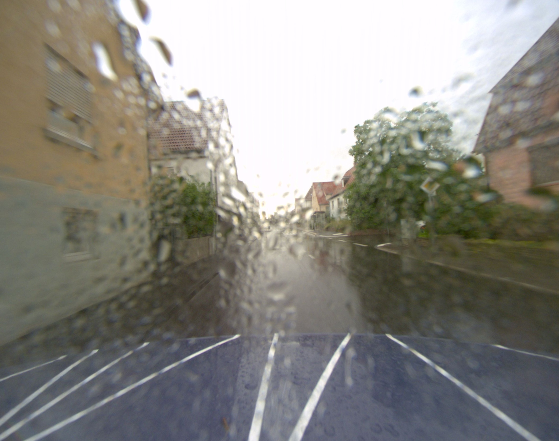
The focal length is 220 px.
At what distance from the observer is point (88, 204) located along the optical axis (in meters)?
3.93

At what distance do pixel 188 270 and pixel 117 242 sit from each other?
348 centimetres

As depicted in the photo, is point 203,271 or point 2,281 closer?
point 2,281

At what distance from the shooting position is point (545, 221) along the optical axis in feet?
19.0

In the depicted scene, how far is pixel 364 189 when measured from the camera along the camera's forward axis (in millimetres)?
20162

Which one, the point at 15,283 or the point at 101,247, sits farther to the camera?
the point at 101,247

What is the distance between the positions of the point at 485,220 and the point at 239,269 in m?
8.79

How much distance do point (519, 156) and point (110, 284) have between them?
43.1 ft

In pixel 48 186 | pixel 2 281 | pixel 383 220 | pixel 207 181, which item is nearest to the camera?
pixel 2 281

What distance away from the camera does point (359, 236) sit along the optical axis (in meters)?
19.5

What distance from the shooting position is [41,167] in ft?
10.5

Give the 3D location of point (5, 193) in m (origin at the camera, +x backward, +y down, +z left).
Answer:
(-2.72, -0.34, 3.47)

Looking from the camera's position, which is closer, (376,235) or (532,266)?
(532,266)

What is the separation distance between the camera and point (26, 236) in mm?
2882

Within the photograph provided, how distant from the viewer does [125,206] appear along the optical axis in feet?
16.2

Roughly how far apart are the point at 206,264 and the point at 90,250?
5.03 m

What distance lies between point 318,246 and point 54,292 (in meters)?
12.3

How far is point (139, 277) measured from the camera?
520 cm

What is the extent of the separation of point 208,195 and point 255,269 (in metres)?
5.11

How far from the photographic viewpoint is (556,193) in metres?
7.00

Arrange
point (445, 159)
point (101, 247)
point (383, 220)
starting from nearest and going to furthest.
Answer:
point (101, 247) < point (383, 220) < point (445, 159)

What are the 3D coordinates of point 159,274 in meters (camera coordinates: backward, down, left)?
(-7.04, 1.78, 3.96)

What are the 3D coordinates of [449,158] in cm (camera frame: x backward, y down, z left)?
(-2109, -588, -1628)
